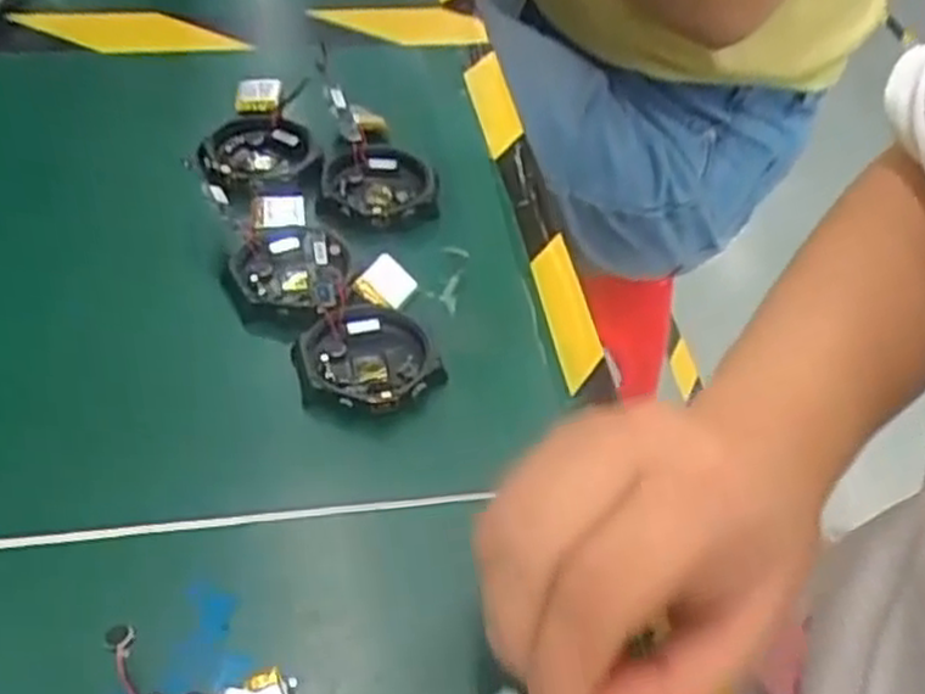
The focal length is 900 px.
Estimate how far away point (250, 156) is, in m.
0.408
